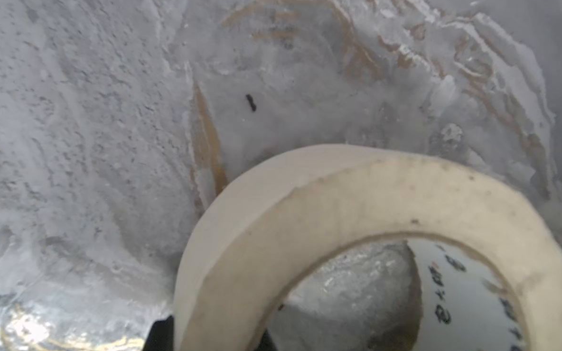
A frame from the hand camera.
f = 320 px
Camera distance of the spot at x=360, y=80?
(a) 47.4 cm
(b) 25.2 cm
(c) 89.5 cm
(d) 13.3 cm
(d)
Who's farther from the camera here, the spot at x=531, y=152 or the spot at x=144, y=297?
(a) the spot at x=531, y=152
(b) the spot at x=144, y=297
(a)
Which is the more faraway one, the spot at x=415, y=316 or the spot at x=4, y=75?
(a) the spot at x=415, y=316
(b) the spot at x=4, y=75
(a)
